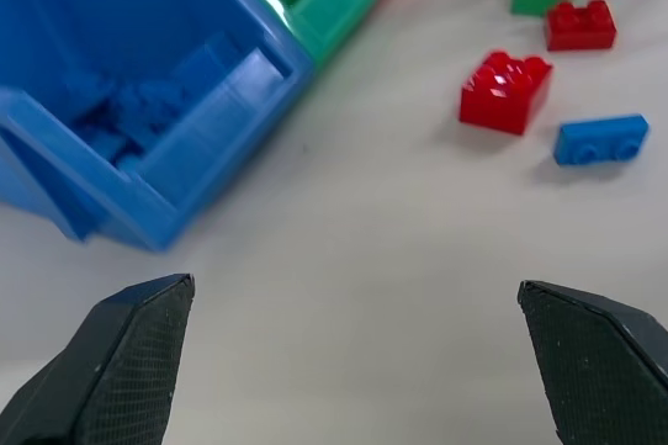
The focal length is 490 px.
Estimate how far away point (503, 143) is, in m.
0.220
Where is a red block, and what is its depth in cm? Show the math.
Position in the image: (504, 91)
Edges: (466, 81), (545, 99)
Size in the image = √((545 − 466)² + (99 − 81)²) = 81 px
Actual size ≈ 3.8 cm
Distance from the camera = focal length × actual size ÷ size in the image = 490 × 3.8 ÷ 81 = 23.0 cm
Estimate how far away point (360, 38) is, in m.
0.302
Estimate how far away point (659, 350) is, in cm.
6.7
